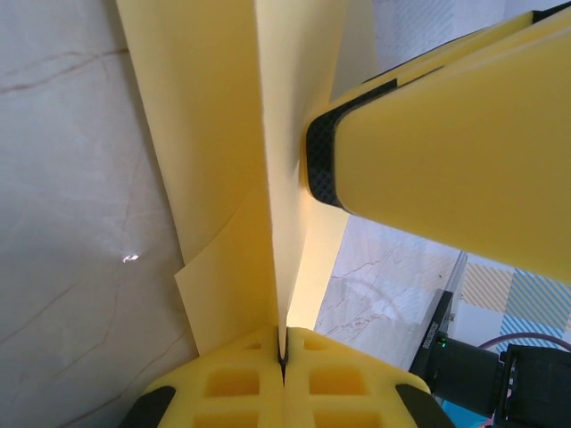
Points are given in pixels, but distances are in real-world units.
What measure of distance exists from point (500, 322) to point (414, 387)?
0.703 meters

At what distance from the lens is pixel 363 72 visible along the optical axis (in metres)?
0.121

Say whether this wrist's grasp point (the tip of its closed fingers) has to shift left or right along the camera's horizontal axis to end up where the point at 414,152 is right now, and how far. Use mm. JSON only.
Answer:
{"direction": "right", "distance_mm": 17}

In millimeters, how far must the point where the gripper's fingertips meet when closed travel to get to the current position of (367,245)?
79

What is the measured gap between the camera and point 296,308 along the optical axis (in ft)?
0.358

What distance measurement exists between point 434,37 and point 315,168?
6.75 inches

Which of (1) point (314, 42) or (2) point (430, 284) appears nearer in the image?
(1) point (314, 42)

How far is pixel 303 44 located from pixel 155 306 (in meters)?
0.064

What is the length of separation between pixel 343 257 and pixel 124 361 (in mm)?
94

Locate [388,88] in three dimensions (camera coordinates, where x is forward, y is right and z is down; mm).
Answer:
(68, 21, -25)

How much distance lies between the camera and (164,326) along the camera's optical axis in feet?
0.221

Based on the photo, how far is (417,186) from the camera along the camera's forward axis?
0.155 feet

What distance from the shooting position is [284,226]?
0.267ft

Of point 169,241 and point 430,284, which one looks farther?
point 430,284

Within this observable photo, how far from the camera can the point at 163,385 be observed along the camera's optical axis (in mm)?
62

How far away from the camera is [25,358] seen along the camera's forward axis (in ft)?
0.155

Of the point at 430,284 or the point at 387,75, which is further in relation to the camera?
the point at 430,284

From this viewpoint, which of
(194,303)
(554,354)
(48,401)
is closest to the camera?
(48,401)

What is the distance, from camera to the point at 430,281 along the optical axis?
0.331 m

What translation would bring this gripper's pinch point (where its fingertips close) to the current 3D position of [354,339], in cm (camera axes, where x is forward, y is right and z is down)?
(7.5, 3.5, 2.4)

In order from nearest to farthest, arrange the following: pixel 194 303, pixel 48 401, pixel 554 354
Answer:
1. pixel 48 401
2. pixel 194 303
3. pixel 554 354

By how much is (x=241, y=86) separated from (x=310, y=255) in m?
0.061

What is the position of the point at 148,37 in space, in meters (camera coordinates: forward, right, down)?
(0.052, -0.020, -0.027)

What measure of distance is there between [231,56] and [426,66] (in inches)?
1.57

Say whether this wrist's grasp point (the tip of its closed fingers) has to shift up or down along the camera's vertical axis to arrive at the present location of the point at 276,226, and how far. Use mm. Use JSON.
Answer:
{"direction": "up", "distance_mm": 33}

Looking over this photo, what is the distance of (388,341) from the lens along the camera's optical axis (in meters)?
0.231

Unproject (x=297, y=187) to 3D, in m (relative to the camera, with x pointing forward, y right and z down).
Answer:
(0.084, 0.004, -0.007)
